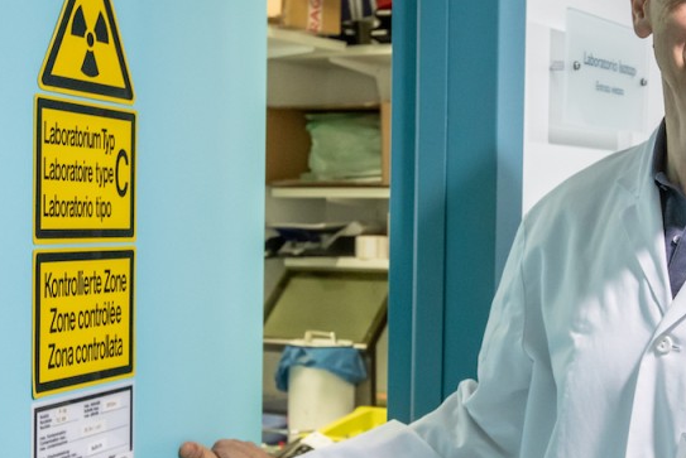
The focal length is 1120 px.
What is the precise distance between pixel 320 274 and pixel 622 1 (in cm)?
185

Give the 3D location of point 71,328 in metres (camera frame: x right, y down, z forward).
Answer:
(-0.27, 0.10, 1.14)

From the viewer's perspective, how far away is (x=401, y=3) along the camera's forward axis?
153 cm

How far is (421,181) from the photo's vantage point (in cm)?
150

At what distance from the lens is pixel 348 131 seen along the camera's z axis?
3474 millimetres

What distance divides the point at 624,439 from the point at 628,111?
26.9 inches

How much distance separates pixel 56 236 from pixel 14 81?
0.16m

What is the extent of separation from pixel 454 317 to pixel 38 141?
24.8 inches

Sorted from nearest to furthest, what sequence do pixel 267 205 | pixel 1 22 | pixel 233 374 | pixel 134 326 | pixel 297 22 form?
pixel 1 22
pixel 134 326
pixel 233 374
pixel 297 22
pixel 267 205

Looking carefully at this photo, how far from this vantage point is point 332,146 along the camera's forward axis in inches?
138

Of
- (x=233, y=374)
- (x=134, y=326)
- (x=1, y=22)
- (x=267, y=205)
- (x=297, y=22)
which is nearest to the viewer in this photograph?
(x=1, y=22)

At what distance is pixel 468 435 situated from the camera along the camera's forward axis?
4.53 ft

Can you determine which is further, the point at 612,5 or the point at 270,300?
the point at 270,300

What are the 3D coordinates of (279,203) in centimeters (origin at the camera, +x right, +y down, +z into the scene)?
(-21, -8, 379)

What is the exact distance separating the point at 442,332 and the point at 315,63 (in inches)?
102

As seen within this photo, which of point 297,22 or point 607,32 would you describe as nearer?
point 607,32

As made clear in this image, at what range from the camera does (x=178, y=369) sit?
1.35 metres

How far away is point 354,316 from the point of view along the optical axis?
10.7ft

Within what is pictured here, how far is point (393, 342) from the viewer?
1557mm

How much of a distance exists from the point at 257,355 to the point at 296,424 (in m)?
1.58

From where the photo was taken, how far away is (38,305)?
1.09 metres

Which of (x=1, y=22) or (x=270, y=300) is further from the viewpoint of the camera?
(x=270, y=300)

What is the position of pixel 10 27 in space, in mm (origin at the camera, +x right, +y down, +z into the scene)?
(-295, -181, 1043)
